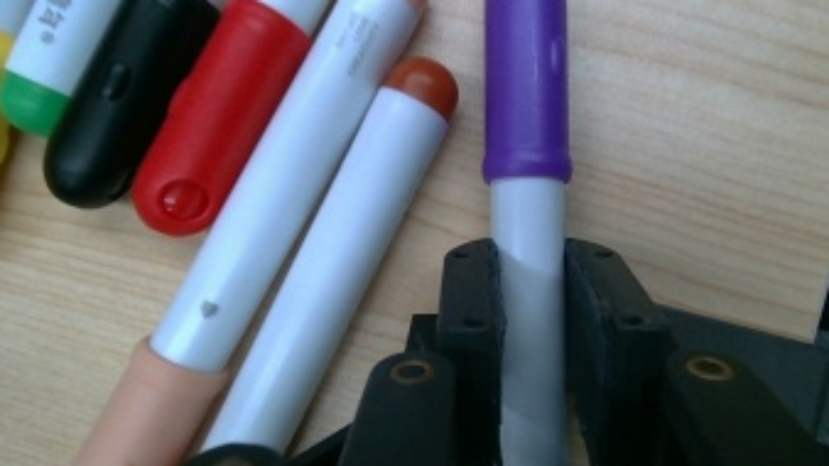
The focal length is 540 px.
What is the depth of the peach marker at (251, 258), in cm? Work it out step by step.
Physical size ≈ 1.5 cm
Edges: (206, 233), (276, 273)
Apparent size = √((276 − 206)² + (273 − 233)²) = 81 px
Distance from the camera = focal length × physical size ÷ apparent size = 540 × 1.5 ÷ 81 = 10.0 cm
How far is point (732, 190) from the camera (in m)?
0.114
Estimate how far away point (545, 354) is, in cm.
8.3
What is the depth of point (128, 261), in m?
0.113
